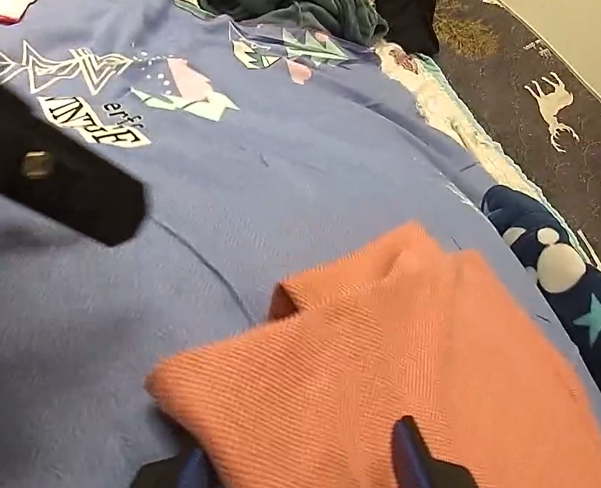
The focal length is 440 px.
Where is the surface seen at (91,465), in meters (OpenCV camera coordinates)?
(-0.052, 0.052, 0.089)

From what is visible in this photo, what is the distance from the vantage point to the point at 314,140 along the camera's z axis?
379 millimetres

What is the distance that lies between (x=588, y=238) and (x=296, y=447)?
109.1 centimetres

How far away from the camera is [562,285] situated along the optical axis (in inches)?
16.86

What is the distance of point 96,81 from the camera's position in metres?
0.372

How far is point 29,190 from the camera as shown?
77 millimetres

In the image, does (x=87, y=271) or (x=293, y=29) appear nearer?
(x=87, y=271)

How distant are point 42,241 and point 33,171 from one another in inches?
2.68

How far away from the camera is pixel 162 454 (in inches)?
3.96

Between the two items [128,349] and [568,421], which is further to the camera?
[568,421]

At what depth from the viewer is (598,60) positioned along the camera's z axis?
110.5 centimetres

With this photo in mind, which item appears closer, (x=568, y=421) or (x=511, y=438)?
(x=511, y=438)

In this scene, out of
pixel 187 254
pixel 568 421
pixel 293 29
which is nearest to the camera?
pixel 187 254

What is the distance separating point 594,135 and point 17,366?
135.8 cm

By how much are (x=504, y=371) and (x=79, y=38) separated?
0.501m

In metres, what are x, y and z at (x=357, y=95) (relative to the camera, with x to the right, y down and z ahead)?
(0.099, -0.266, 0.745)

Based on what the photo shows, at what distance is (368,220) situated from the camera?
0.855 feet

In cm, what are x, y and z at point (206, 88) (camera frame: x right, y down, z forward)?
(-10.1, -17.1, 45.1)

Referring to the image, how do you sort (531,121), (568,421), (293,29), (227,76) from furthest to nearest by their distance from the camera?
(531,121)
(293,29)
(227,76)
(568,421)

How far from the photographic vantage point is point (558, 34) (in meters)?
1.184

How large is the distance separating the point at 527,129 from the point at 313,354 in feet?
3.823

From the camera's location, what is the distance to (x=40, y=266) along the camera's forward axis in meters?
0.123

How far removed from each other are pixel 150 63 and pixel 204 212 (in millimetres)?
329
